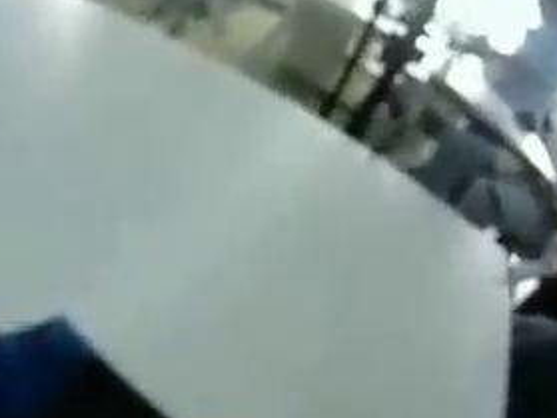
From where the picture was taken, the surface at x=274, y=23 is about 84 in away.
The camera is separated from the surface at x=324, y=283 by 15 in.
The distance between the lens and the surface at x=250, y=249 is 15 in.
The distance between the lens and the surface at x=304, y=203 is 18 in.
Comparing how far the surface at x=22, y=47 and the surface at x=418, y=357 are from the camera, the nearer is the surface at x=418, y=357.
